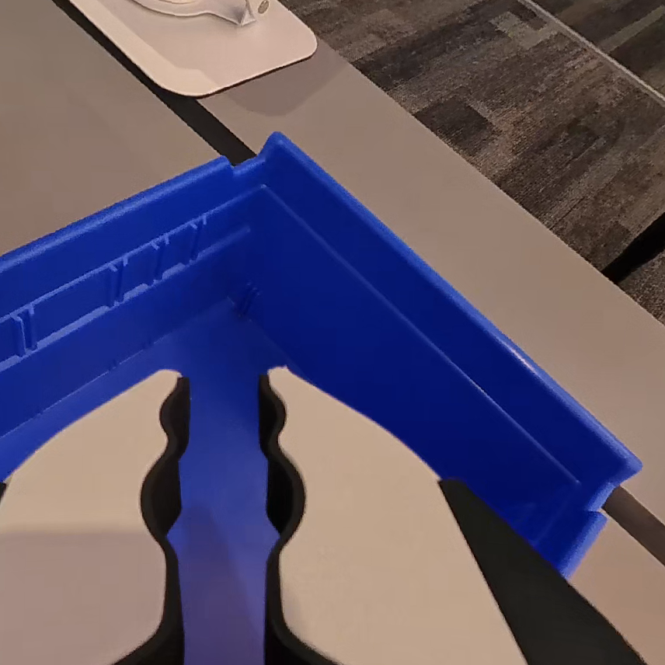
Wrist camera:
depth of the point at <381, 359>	31.5 cm
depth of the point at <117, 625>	6.6 cm
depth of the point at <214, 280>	33.4 cm
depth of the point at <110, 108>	42.3 cm
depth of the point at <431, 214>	48.3 cm
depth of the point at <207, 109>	46.0 cm
